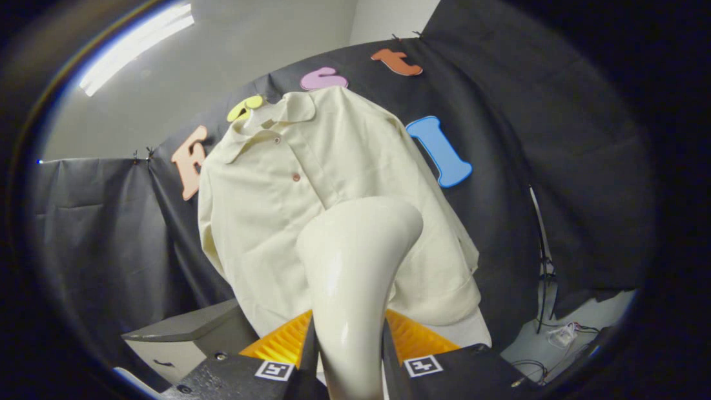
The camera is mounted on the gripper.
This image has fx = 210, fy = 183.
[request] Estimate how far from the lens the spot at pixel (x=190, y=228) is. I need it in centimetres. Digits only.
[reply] 63.8
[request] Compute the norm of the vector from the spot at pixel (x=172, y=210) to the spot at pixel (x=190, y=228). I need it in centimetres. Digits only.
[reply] 15.2
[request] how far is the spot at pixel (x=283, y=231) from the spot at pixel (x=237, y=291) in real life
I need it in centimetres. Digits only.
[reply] 14.9
